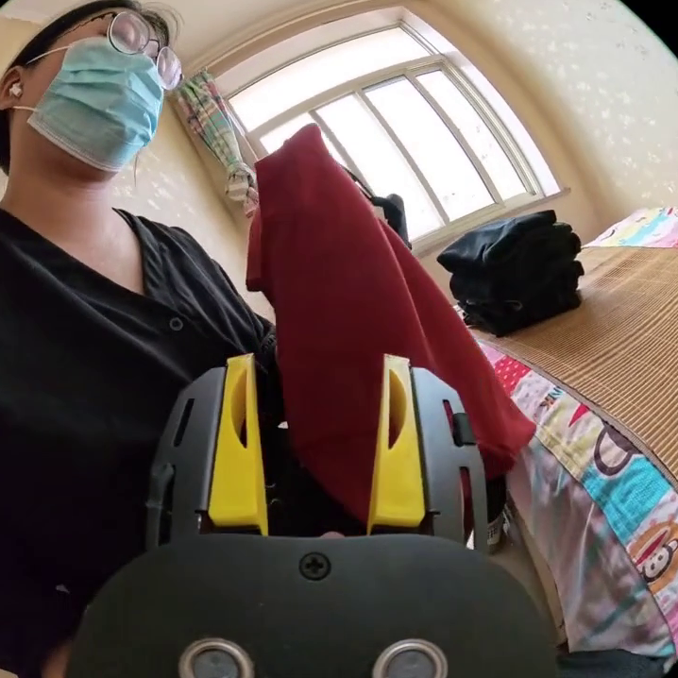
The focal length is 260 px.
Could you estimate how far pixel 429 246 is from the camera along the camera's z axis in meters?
1.691

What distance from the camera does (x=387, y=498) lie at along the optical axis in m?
0.062

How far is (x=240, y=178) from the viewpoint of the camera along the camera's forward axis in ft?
4.849

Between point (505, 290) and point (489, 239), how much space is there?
0.462ft

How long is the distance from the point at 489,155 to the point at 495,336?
1.813 m

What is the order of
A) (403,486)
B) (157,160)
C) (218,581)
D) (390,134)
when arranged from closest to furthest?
(218,581), (403,486), (157,160), (390,134)

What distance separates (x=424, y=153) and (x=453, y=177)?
0.891 ft

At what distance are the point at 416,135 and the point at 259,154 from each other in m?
1.201

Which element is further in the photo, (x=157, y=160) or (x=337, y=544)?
(x=157, y=160)

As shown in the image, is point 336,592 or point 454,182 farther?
point 454,182

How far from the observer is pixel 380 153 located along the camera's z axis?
1698mm

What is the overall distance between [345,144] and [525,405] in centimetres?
206.5

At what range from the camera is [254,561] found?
0.040m

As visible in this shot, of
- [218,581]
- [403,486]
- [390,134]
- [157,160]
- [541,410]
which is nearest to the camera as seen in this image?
[218,581]

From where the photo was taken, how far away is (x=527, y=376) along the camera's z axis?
0.453 m

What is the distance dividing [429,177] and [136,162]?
1806mm

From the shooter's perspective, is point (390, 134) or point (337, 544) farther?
point (390, 134)

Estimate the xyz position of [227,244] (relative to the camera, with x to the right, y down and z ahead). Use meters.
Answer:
(-0.695, -0.613, 1.537)

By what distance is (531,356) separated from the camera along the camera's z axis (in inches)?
19.87

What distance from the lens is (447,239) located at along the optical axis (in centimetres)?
167.8

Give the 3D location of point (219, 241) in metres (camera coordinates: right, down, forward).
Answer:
(-0.706, -0.602, 1.448)

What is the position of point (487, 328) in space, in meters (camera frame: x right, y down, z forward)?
(0.465, -0.041, 0.765)

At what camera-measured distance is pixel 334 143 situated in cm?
171.8
